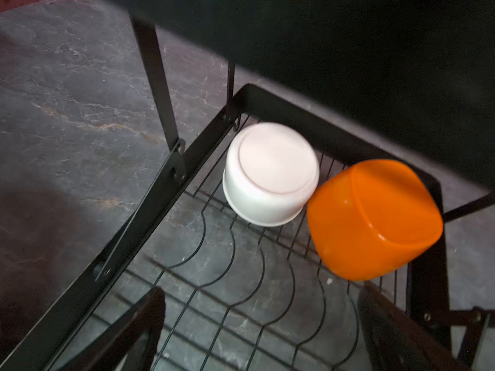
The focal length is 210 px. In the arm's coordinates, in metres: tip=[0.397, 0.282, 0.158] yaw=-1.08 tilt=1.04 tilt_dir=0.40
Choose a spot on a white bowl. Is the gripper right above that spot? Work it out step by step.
White bowl: at (272, 161)
Spot straight below the gripper: (237, 311)
Error right in the picture ≈ 0.027 m
Error up in the picture ≈ 0.124 m
Picture right, in the arm's axes = (cos(yaw), sin(yaw)) = (cos(-1.08), sin(-1.08)) = (0.471, -0.882)
Picture up, in the arm's axes = (-sin(yaw), cos(yaw)) = (0.882, 0.471)
Move = error right · picture right + error up · picture up = 0.027 · (0.471, -0.882) + 0.124 · (0.882, 0.471) = (0.122, 0.035) m
Goal = tip + move = (0.397, 0.282) + (0.122, 0.035) = (0.519, 0.317) m
Distance to move = √(0.122² + 0.035²) = 0.127 m
Lined up (within 0.02 m)? 0.127 ≥ 0.02, so no
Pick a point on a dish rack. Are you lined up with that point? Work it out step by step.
Dish rack: at (259, 311)
Spot straight below the gripper: (237, 311)
Error right in the picture ≈ 0.022 m
Error up in the picture ≈ 0.001 m
Picture right, in the arm's axes = (cos(yaw), sin(yaw)) = (cos(-1.08), sin(-1.08)) = (0.471, -0.882)
Picture up, in the arm's axes = (-sin(yaw), cos(yaw)) = (0.882, 0.471)
Move = error right · picture right + error up · picture up = 0.022 · (0.471, -0.882) + 0.001 · (0.882, 0.471) = (0.011, -0.019) m
Goal = tip + move = (0.397, 0.282) + (0.011, -0.019) = (0.408, 0.263) m
Distance to move = √(0.011² + (-0.019)²) = 0.022 m
Lined up (within 0.02 m)? 0.022 ≥ 0.02, so no
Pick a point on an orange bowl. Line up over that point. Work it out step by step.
Orange bowl: at (375, 218)
Spot straight below the gripper: (237, 311)
Error right in the picture ≈ 0.109 m
Error up in the picture ≈ 0.061 m
Picture right, in the arm's axes = (cos(yaw), sin(yaw)) = (cos(-1.08), sin(-1.08)) = (0.471, -0.882)
Picture up, in the arm's axes = (-sin(yaw), cos(yaw)) = (0.882, 0.471)
Move = error right · picture right + error up · picture up = 0.109 · (0.471, -0.882) + 0.061 · (0.882, 0.471) = (0.105, -0.067) m
Goal = tip + move = (0.397, 0.282) + (0.105, -0.067) = (0.502, 0.215) m
Distance to move = √(0.105² + (-0.067)²) = 0.125 m
Lined up already (within 0.02 m)? 0.125 ≥ 0.02, so no
